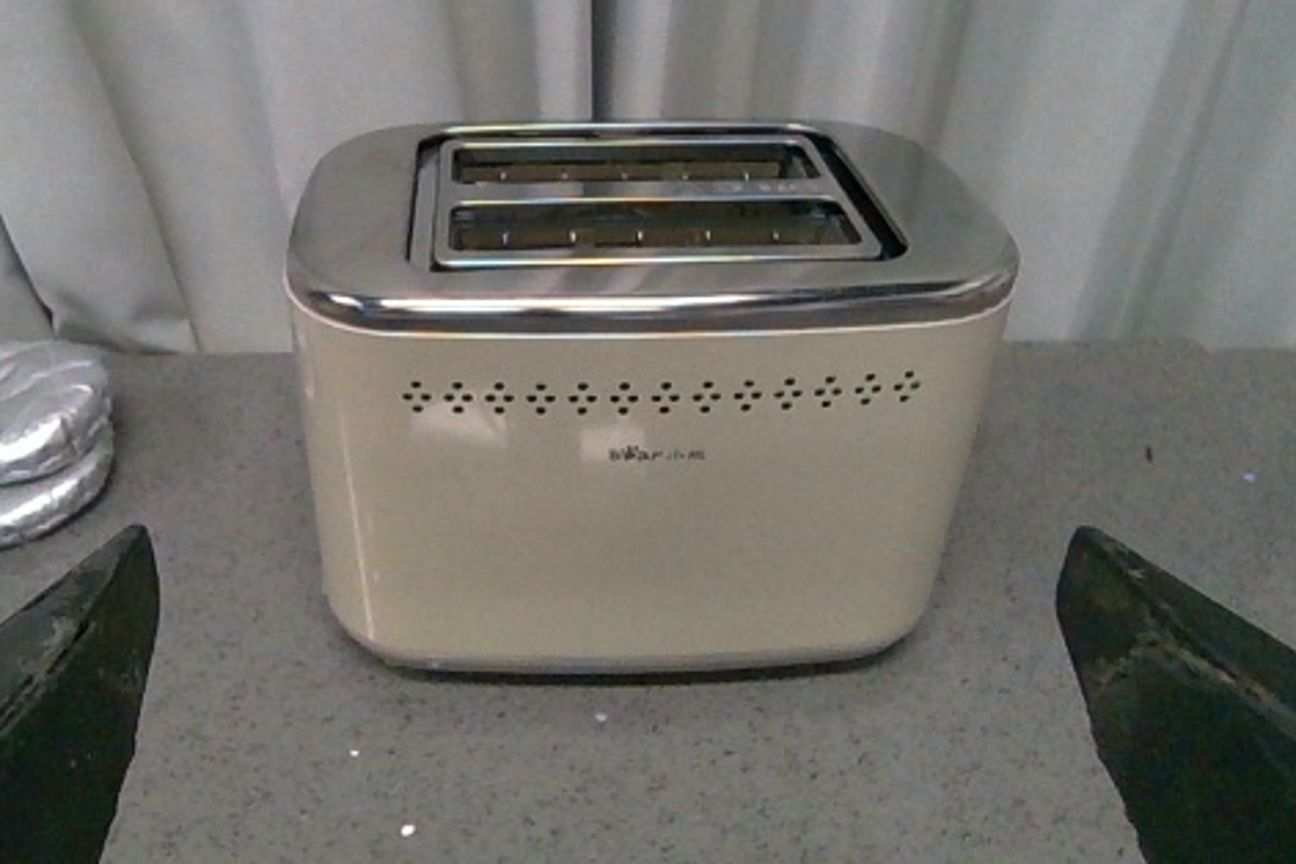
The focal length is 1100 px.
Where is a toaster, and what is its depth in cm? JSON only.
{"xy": [645, 381], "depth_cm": 34.8}
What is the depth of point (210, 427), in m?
0.580
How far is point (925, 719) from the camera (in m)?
0.421
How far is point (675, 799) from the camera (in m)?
0.392
